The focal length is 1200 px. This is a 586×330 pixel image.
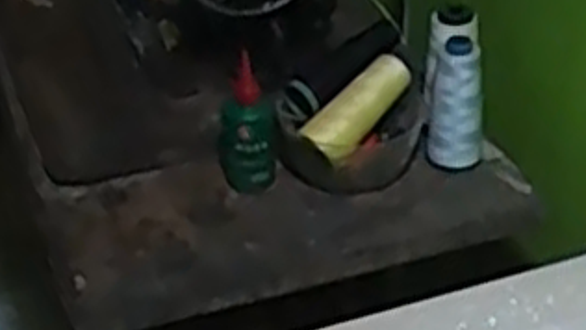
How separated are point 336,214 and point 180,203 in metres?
0.137

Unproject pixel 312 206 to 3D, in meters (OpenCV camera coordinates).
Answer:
(0.016, 0.034, 0.992)

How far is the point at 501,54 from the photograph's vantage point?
1.132 meters

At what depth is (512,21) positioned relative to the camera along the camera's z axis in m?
1.116

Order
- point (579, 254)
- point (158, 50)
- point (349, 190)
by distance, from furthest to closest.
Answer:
point (158, 50), point (349, 190), point (579, 254)

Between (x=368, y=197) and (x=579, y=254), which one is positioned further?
(x=368, y=197)

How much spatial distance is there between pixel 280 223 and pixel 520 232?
0.195 m

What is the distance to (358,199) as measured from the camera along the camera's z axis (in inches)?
39.60

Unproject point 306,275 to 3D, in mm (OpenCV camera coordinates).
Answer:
(11, 85, 929)

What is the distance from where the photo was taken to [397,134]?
101.9cm

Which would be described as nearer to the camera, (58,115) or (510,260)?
(510,260)

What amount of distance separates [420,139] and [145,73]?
12.37 inches

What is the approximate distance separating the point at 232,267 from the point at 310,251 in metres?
0.062

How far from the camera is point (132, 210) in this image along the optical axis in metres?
1.006

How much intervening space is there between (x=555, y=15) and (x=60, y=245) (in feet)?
1.537

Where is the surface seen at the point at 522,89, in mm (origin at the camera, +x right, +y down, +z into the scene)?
(213, -70, 1117)

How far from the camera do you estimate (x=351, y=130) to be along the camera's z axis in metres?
1.007

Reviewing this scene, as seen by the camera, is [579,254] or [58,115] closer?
[579,254]

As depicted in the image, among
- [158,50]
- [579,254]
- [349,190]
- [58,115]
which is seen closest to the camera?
[579,254]

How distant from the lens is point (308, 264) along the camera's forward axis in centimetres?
93.3

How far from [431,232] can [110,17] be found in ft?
1.732

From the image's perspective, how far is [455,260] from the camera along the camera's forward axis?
958 mm

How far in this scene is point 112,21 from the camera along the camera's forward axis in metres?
1.326
